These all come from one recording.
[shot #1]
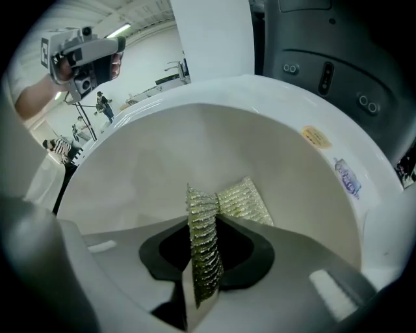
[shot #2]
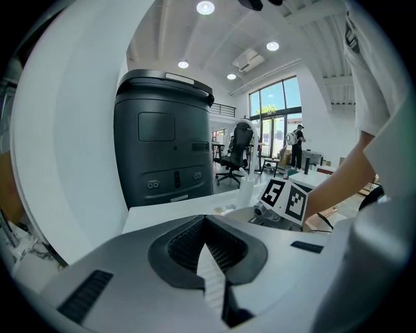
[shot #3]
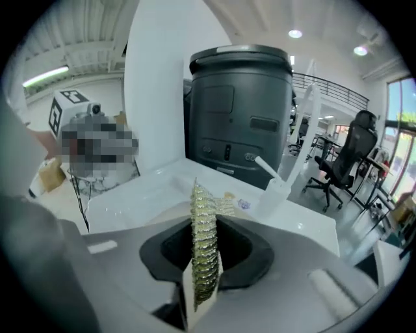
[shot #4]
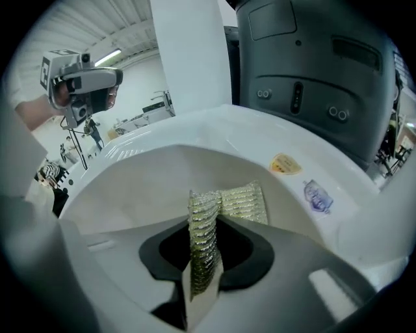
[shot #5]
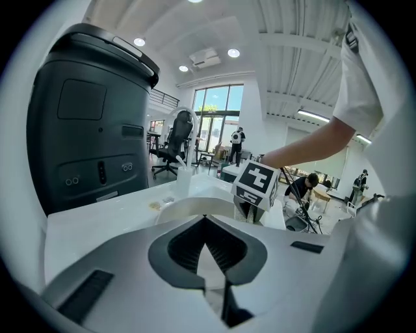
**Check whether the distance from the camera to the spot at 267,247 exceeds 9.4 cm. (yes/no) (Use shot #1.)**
no

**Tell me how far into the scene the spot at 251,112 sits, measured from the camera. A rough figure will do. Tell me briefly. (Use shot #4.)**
21 cm or so.

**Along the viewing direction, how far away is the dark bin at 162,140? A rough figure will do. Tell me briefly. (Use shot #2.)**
39 cm from the camera.

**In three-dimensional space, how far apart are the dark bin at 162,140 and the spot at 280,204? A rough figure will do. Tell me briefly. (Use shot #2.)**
Looks like 43 cm.

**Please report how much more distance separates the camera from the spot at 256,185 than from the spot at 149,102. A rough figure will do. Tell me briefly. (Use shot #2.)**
19 cm, approximately.

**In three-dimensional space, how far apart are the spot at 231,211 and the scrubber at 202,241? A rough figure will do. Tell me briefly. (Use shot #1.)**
Around 5 cm.

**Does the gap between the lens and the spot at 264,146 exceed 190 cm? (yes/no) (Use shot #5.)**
yes

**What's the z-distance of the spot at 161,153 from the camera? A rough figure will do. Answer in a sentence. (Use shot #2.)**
It's about 40 cm away.

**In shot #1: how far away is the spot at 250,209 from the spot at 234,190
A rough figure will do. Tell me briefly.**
3 cm or so.

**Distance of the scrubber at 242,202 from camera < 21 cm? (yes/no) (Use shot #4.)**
yes

